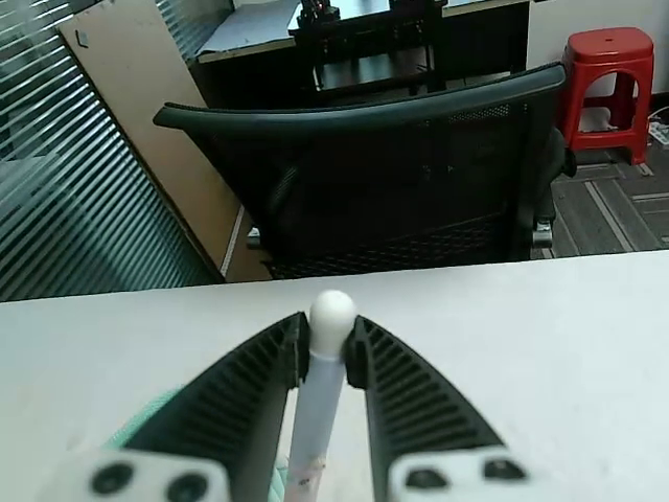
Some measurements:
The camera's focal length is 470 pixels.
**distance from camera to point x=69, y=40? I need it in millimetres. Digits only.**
949

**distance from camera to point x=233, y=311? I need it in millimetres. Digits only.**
569

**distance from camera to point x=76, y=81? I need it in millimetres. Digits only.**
1050

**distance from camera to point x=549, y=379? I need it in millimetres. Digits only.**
422

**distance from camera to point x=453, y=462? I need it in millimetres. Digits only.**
81

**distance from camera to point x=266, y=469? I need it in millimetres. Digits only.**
98

